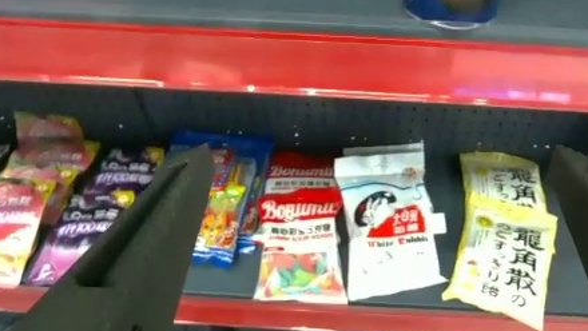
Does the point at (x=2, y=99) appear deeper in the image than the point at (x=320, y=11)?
Yes
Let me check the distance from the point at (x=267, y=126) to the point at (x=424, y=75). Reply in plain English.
Roughly 49.9 cm in a straight line.
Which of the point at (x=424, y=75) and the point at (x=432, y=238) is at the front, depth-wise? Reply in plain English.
Closer: the point at (x=424, y=75)
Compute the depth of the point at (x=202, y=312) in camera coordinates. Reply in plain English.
Looks like 62.4 cm.
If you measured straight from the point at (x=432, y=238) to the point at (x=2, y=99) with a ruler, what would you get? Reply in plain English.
Roughly 75.9 cm.
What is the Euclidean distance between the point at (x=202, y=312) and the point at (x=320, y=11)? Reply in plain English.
The distance is about 47.3 cm.
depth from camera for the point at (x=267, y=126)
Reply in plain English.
Somewhere near 76.4 cm.
